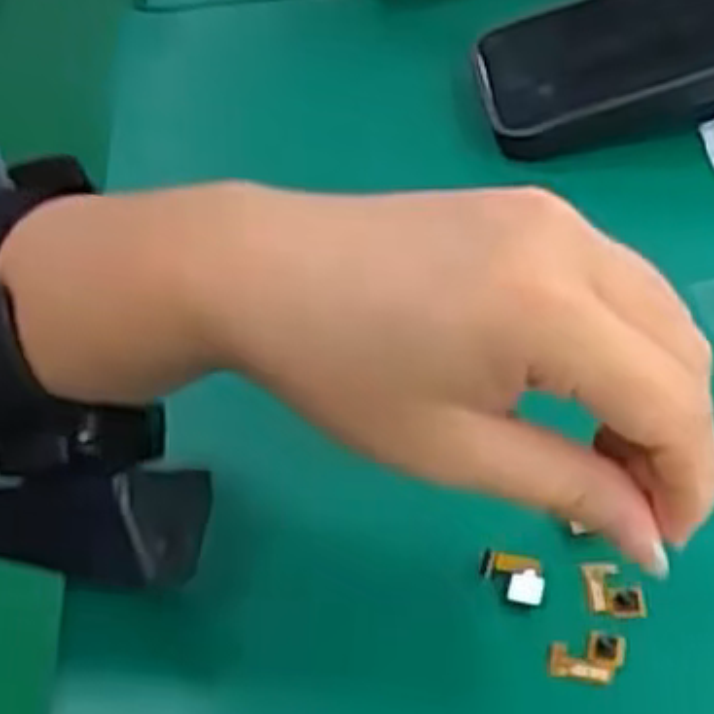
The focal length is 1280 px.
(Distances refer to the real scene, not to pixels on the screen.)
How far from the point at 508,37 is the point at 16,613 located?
0.296m

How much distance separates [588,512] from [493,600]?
0.070 meters

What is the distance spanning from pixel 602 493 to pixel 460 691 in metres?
0.081

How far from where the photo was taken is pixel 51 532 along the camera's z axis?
1.113 feet

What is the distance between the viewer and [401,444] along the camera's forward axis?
28.1 centimetres

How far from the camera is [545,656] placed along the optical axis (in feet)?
1.094

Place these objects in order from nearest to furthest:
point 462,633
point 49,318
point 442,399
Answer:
point 442,399
point 49,318
point 462,633

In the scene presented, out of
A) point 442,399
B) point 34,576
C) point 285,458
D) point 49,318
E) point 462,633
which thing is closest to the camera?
point 442,399

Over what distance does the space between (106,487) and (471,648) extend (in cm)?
10.4

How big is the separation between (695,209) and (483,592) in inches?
7.12

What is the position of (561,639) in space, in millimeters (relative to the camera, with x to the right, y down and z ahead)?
(53, 73, 338)

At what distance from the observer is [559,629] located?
0.339m

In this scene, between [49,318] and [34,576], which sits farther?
[34,576]

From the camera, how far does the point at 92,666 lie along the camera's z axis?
347 millimetres

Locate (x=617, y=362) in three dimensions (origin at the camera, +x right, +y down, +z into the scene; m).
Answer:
(0.052, 0.001, 0.255)

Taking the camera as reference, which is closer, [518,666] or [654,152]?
[518,666]

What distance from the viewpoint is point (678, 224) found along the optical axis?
1.463 ft

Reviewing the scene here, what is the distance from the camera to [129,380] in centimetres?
30.9

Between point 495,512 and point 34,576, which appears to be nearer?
point 495,512

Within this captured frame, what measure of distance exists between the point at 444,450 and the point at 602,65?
27.6 centimetres

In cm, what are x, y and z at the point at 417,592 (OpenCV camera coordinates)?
(1.7, 6.4, 35.2)

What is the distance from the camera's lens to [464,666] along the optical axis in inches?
13.27

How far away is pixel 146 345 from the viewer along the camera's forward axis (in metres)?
0.297
